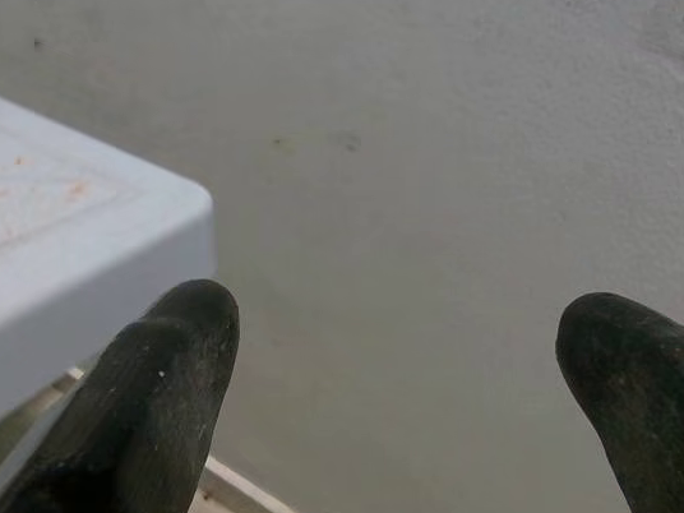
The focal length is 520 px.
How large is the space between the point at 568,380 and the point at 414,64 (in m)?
0.344

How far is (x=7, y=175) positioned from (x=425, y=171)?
290mm

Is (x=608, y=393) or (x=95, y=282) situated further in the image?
(x=95, y=282)

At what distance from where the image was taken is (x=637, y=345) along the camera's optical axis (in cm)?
7.6

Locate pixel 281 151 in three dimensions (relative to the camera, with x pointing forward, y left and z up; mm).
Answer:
(494, 58, 100)

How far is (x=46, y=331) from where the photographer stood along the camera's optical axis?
0.201 m

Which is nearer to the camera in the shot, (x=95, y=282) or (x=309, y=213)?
(x=95, y=282)

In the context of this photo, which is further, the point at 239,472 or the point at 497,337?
the point at 239,472

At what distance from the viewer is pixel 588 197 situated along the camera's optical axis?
1.212 ft

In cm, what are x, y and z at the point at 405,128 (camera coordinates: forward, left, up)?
(42.1, -5.1, 10.5)

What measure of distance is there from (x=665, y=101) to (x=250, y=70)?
33.5 cm

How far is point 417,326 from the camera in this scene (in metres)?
0.500

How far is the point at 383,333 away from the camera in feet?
1.731

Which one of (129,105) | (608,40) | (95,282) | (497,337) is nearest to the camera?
(95,282)

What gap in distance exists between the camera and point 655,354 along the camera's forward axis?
0.072 metres

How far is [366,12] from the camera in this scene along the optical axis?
0.397 metres

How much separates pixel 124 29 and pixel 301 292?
1.060 ft

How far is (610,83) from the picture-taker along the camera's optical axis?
333mm

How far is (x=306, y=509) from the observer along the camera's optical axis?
0.783 metres

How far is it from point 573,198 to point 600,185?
0.021 metres

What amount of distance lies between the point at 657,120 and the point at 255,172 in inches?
13.85

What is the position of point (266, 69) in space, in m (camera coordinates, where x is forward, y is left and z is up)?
(0.464, 0.068, 0.167)

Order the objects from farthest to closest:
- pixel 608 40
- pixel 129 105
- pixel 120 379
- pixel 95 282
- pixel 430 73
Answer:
pixel 129 105 > pixel 430 73 > pixel 608 40 > pixel 95 282 > pixel 120 379
